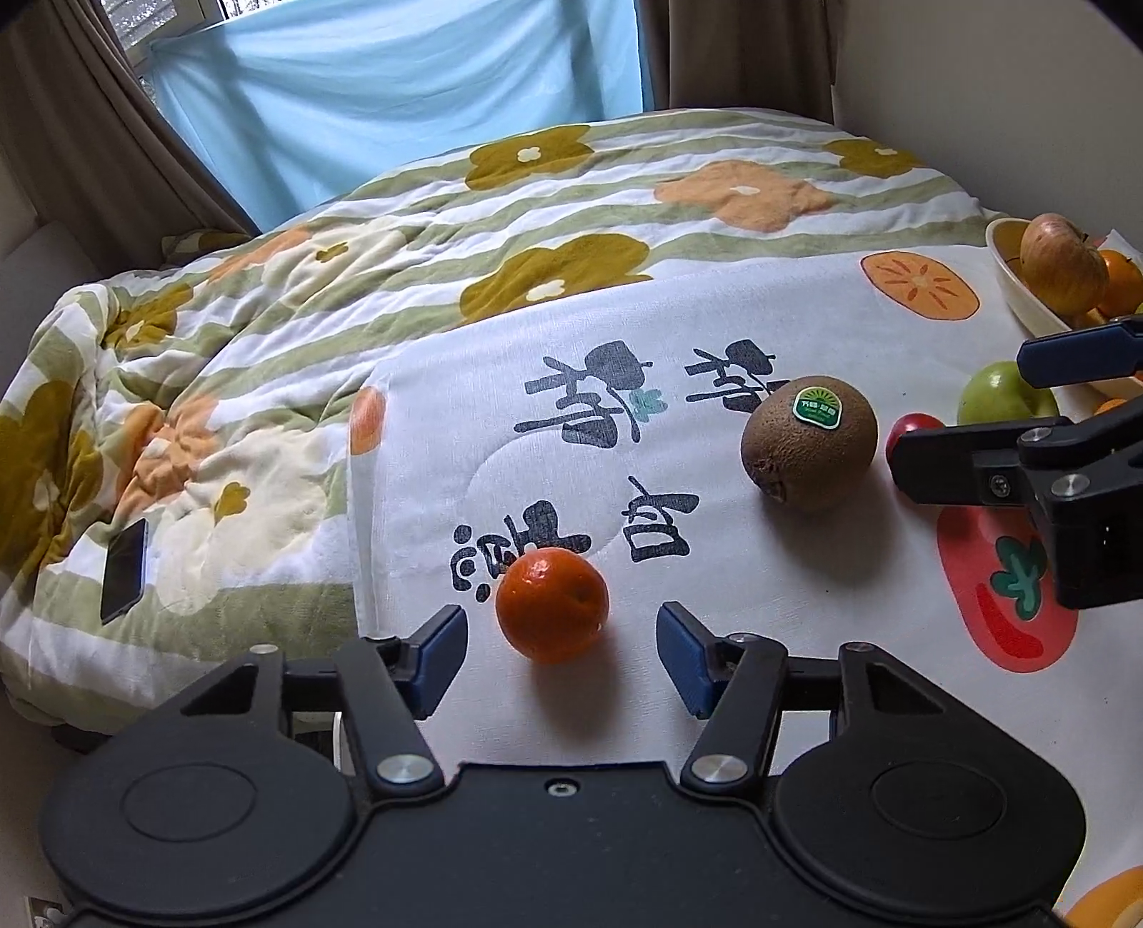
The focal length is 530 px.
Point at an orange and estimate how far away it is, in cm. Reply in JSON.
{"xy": [549, 597], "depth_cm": 15.4}
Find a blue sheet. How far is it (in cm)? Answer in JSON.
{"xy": [295, 101], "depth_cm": 97.7}
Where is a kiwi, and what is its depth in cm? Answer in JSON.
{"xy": [811, 436], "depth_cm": 16.8}
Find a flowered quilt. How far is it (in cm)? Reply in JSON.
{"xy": [192, 400], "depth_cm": 66.8}
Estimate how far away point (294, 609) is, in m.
0.41
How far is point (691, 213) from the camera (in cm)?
68.1
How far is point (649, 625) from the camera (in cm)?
17.6
